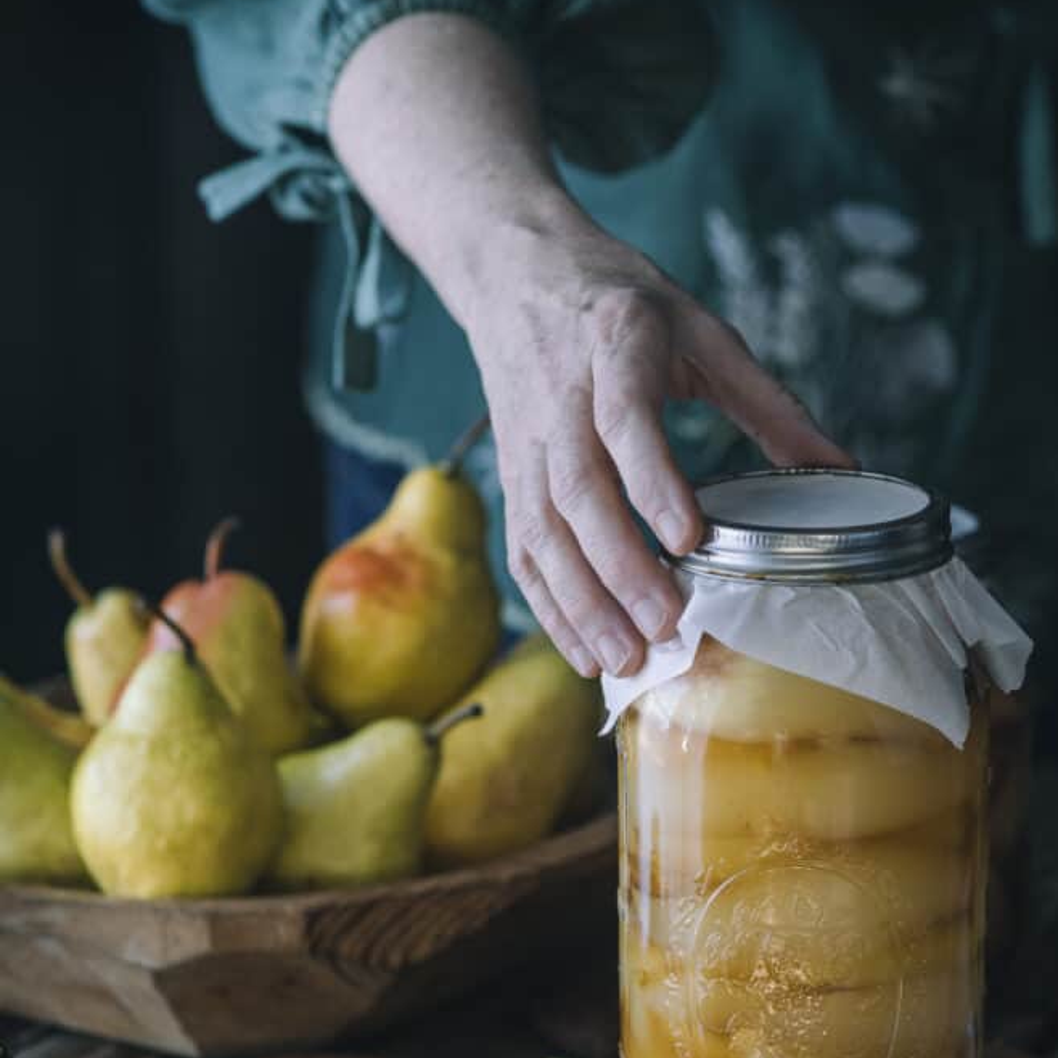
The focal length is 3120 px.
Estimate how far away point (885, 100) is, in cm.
144.3
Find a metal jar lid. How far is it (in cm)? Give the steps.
Pixel: (819, 528)
Endpoints: (709, 528), (951, 528)
Size in the image = 951 - 709 = 242 px
True size ≈ 7.5 cm
Distance from the camera = focal length * true size / size in the image = 3120 * 7.5 / 242 = 96.7 cm
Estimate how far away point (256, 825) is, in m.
1.17
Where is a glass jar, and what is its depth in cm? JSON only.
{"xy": [804, 938], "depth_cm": 98.5}
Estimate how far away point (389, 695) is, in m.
1.26
